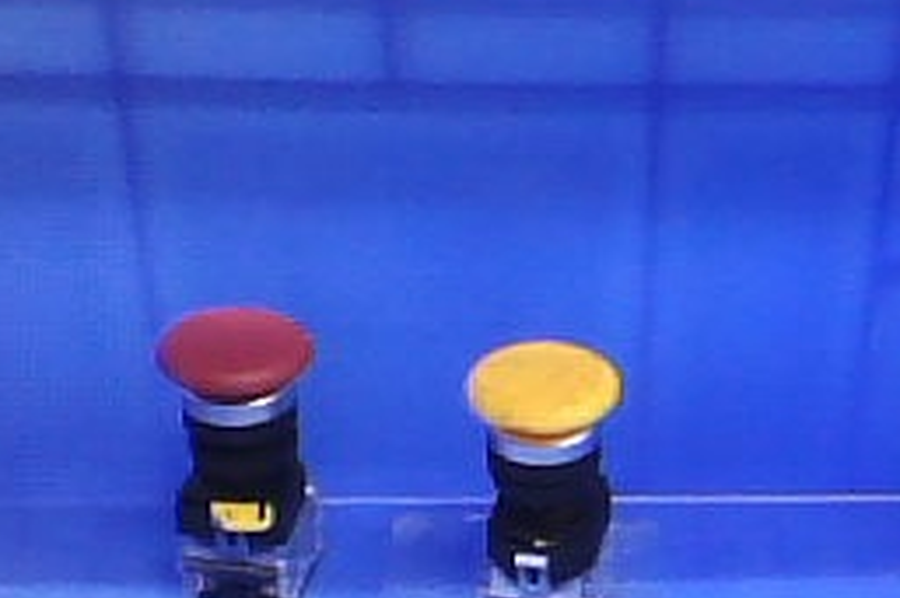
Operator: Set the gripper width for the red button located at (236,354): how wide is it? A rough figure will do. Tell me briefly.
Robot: It measures about 4cm.
